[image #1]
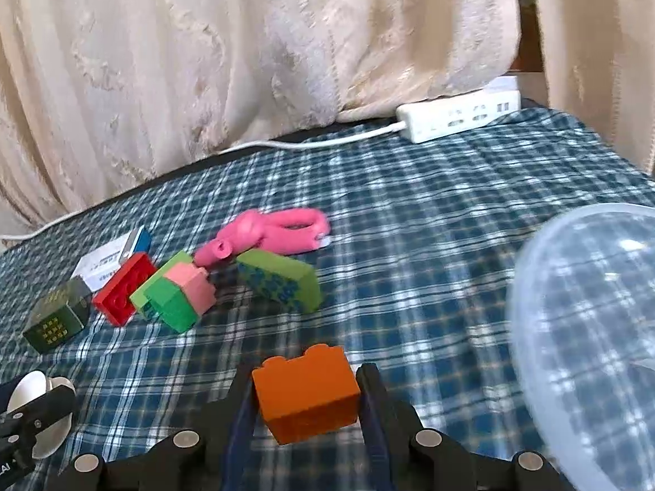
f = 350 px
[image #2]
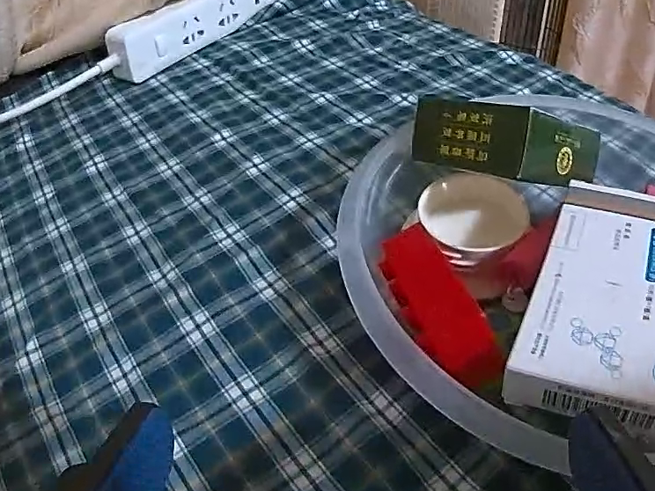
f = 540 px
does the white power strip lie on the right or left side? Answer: Left
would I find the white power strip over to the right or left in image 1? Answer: Right
